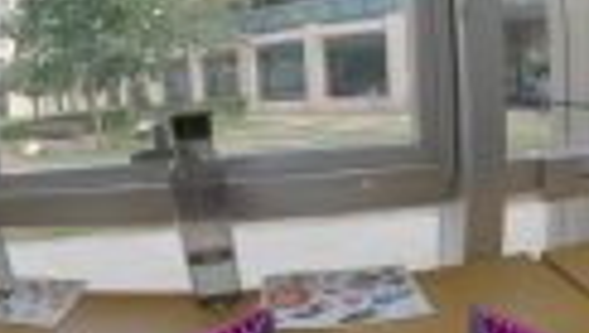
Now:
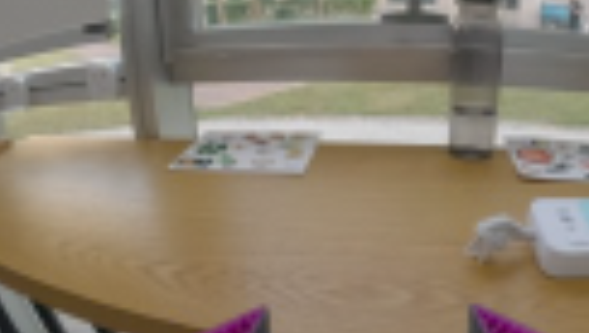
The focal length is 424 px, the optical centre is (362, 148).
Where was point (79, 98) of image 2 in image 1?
out of view
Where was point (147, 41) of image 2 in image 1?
out of view
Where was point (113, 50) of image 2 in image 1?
out of view
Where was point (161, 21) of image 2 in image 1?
out of view
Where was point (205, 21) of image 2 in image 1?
out of view
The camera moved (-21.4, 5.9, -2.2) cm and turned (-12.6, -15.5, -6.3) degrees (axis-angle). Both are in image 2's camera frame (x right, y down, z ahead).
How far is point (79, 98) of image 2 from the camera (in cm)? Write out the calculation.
Match in image 1: out of view, so can't triangulate
Estimated depth ~ 70.8 cm
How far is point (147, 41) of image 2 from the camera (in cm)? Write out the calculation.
Match in image 1: out of view, so can't triangulate
Estimated depth ~ 65.8 cm
